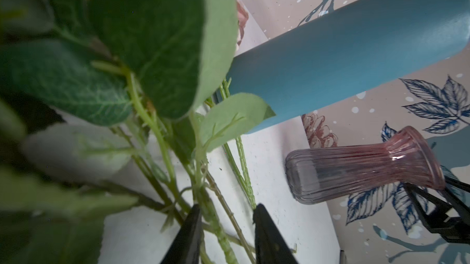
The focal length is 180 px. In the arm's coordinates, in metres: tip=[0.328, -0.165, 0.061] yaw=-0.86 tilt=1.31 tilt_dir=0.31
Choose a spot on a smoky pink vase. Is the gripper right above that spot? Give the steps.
Smoky pink vase: pixel (333, 172)
Going straight down, the gripper lands at: (161, 221)
Gap right in the image ≈ 0.286 m
Gap up in the image ≈ 0.088 m
Image right, in the arm's axes = (cos(yaw), sin(yaw)) = (cos(-0.86), sin(-0.86)) = (0.652, -0.758)
Image up, in the arm's axes = (-sin(yaw), cos(yaw)) = (0.758, 0.652)
Move = gap right * image right + gap up * image up = 0.286 * (0.652, -0.758) + 0.088 * (0.758, 0.652) = (0.253, -0.159) m
New position = tip + move = (0.328, -0.165) + (0.253, -0.159) = (0.581, -0.324) m
Distance to move = sqrt(0.253^2 + (-0.159)^2) = 0.299 m
Lined up (within 0.02 m)? 0.299 >= 0.02, so no
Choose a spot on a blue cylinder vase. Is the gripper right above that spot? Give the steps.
Blue cylinder vase: pixel (406, 27)
Going straight down, the gripper lands at: (161, 221)
Gap right in the image ≈ 0.054 m
Gap up in the image ≈ 0.116 m
Image right, in the arm's axes = (cos(yaw), sin(yaw)) = (cos(-0.86), sin(-0.86)) = (0.652, -0.758)
Image up, in the arm's axes = (-sin(yaw), cos(yaw)) = (0.758, 0.652)
Move = gap right * image right + gap up * image up = 0.054 * (0.652, -0.758) + 0.116 * (0.758, 0.652) = (0.123, 0.035) m
New position = tip + move = (0.328, -0.165) + (0.123, 0.035) = (0.451, -0.130) m
Distance to move = sqrt(0.123^2 + 0.035^2) = 0.128 m
Lined up (within 0.02 m)? 0.128 >= 0.02, so no
